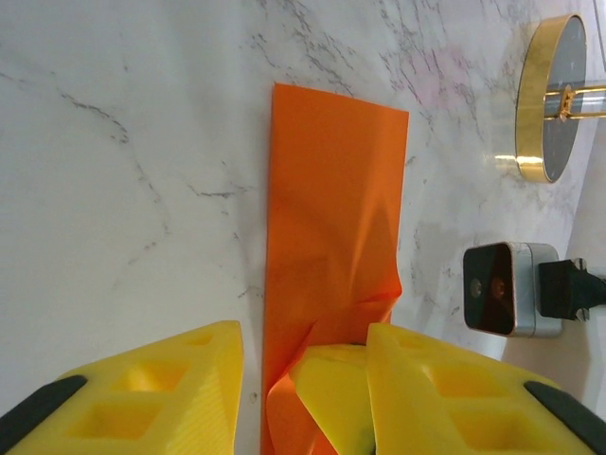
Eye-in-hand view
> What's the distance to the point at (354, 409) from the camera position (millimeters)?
around 123 millimeters
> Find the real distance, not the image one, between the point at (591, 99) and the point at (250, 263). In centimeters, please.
around 37.8 centimeters
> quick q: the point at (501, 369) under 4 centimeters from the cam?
no
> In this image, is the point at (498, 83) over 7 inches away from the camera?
yes
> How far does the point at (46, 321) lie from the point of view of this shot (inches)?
around 3.8 inches
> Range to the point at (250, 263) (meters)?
around 0.141 meters
